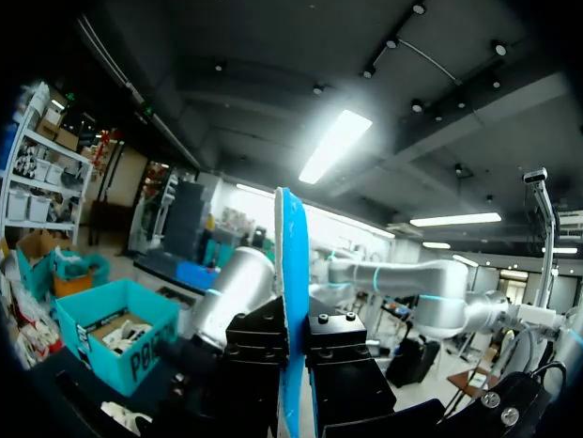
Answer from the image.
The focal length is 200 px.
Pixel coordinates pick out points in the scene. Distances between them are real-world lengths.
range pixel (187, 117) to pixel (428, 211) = 5.2 metres
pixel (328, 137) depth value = 2.0 metres
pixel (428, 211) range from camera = 3.6 metres
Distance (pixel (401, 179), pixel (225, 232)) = 2.9 metres
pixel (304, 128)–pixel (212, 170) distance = 2.9 metres
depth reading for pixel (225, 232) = 1.9 metres
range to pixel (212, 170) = 4.6 metres
